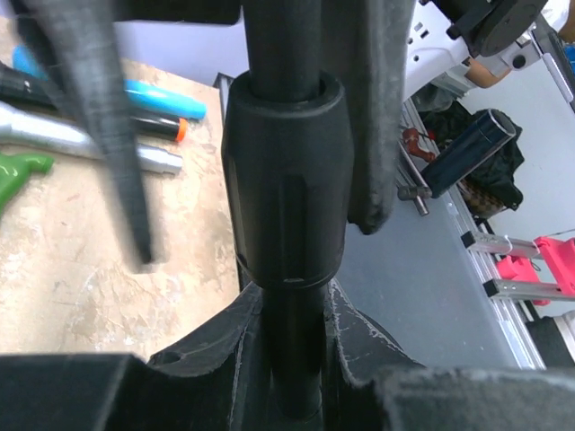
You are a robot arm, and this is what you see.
> If I'm looking through this camera, how far away is pixel <37, 118>?
0.443 meters.
> What's the 3D distance pixel <358, 50> to pixel <277, 323>?
0.066 meters.
> Tell me the distance from the viewpoint to pixel <358, 50>.
0.076 meters.
> Tell me by how much pixel <571, 250> is farther from the camera than pixel <399, 99>.
0.774 meters.
> checking depth order, pixel <277, 323> or pixel <503, 268> nearer the camera?
Pixel <277, 323>.
> distance from pixel <37, 118> to pixel <503, 268>?
0.866 meters.
> Report the depth value at pixel <248, 128>.
0.064 meters.
> How far is pixel <571, 250> located from pixel <248, 128>?
1.048 meters.
